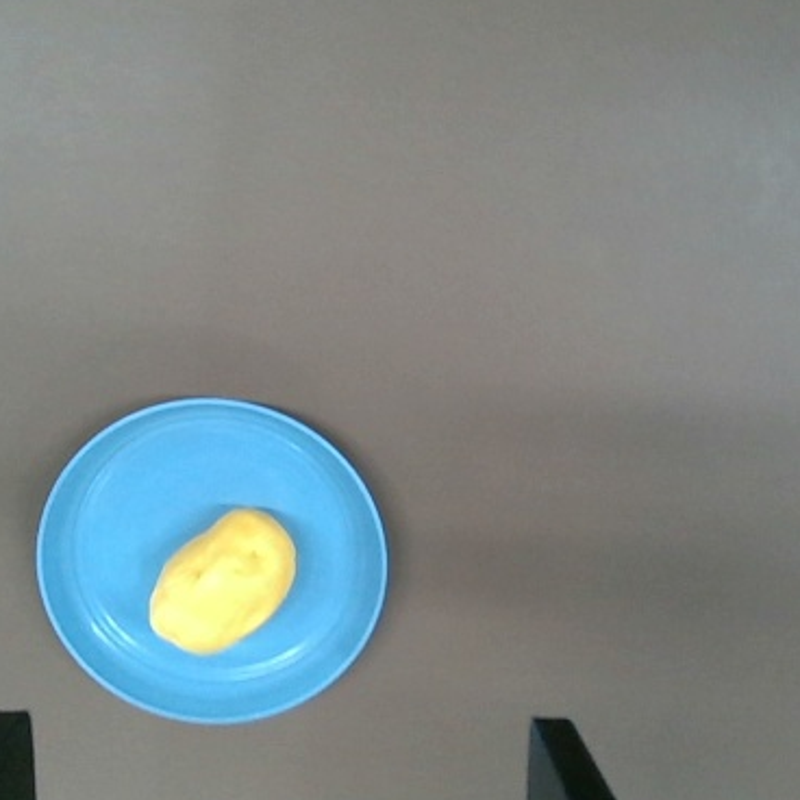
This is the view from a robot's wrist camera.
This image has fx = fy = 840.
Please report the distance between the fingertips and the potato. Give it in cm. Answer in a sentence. It's 29.6 cm.
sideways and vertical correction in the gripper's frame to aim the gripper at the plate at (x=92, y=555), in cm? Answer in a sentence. The gripper should go 13.4 cm left and 5.3 cm down.
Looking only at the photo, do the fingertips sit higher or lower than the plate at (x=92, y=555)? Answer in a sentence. The fingertips are lower in the photo.
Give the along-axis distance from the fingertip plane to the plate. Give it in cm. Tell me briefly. Approximately 32.5 cm.
